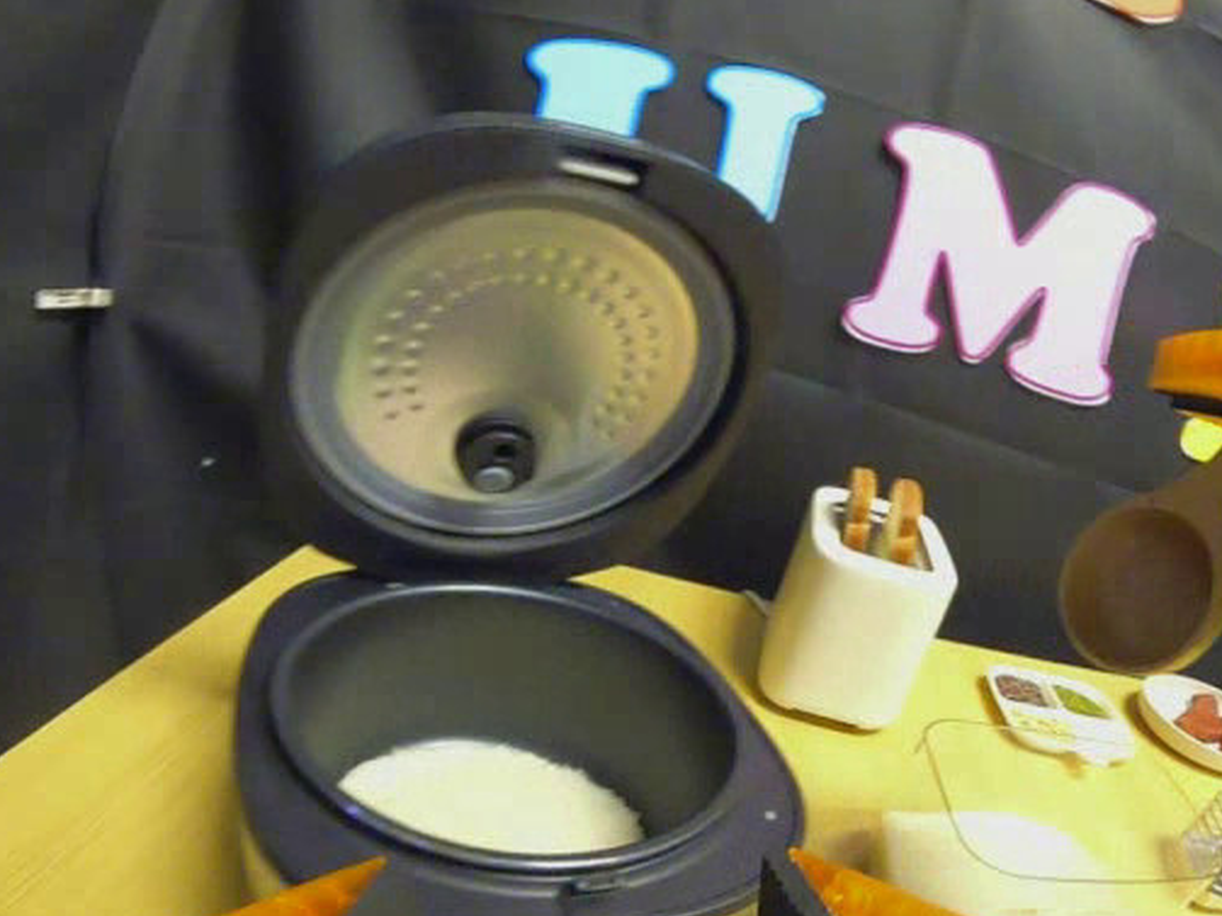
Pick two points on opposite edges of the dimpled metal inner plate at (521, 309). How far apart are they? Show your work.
Actual size ~ 20.1 cm
Edge pixels: (293, 391), (735, 323)
Size in the image = sqrt((735 - 293)**2 + (391 - 323)**2) = 447 px
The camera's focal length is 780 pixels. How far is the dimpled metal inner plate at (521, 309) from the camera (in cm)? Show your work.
Depth = focal length * actual size / size in the image = 780 * 20.1 / 447 = 35.1 cm
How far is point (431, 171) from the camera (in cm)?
25.3
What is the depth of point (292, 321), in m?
0.288
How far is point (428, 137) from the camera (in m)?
0.244
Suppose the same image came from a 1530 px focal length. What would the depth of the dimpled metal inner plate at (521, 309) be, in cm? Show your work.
Depth = focal length * actual size / size in the image = 1530 * 20.1 / 447 = 68.8 cm
